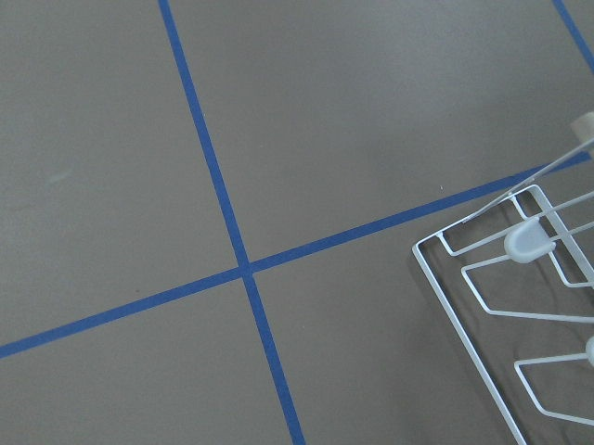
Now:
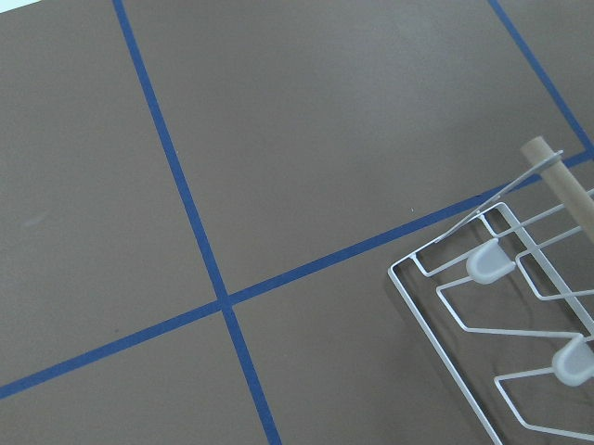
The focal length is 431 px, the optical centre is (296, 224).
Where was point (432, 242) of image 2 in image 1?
[461, 221]
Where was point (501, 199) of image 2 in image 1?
[535, 182]
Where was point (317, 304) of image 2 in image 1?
[339, 277]
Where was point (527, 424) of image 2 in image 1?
[544, 410]
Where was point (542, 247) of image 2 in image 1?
[573, 234]
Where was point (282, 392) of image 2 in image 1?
[299, 362]
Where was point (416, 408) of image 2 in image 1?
[432, 386]
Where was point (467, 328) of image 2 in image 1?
[490, 310]
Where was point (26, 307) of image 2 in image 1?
[49, 262]
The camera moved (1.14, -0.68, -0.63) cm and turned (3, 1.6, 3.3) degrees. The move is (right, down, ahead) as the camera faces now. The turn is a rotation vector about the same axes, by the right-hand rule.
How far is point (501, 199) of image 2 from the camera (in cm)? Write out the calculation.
Match in image 1: (535, 182)
Lens distortion: small
Corrected for the turn = (535, 182) rotated by (-3, -1.6, -3.3) degrees = (516, 192)
Shift in x = 516 - 501 = 15 px
Pixels from centre = 516 - 296 = 220 px
Depth = (focal length * move right - pixels from centre * move ahead) / shift = (431 * 1.14 - 220 * (-0.63)) / 15 = (491.34 - (-138.6)) / 15 = 629.94 / 15 = 42.0 cm
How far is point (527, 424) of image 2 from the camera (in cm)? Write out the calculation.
Match in image 1: (544, 410)
Lens distortion: small
Corrected for the turn = (544, 410) rotated by (-3, -1.6, -3.3) degrees = (545, 420)
Shift in x = 545 - 527 = 18 px
Pixels from centre = 545 - 296 = 249 px
Depth = (focal length * move right - pixels from centre * move ahead) / shift = (431 * 1.14 - 249 * (-0.63)) / 18 = (491.34 - (-156.87)) / 18 = 648.21 / 18 = 36.0 cm
